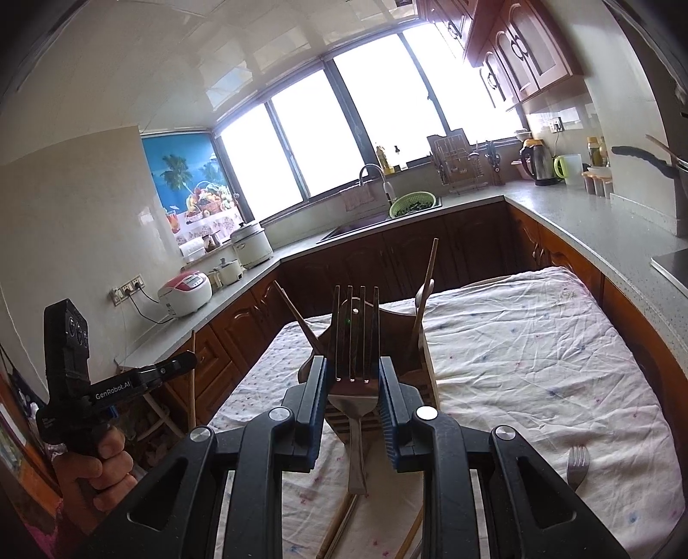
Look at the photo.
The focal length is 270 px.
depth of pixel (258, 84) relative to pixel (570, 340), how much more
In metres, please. 1.4 m
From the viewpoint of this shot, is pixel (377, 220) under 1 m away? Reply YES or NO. NO
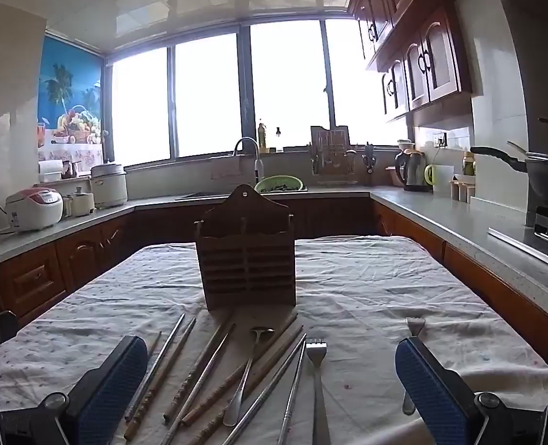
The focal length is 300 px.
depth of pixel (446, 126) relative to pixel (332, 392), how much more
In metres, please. 1.3 m
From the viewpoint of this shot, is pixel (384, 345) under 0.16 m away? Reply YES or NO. NO
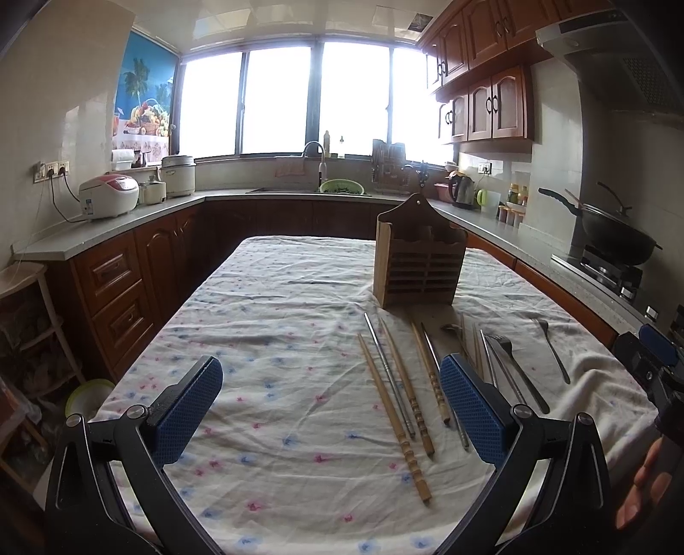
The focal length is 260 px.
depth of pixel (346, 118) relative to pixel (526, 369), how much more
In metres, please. 1.7 m
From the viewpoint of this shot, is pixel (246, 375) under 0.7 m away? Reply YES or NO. YES
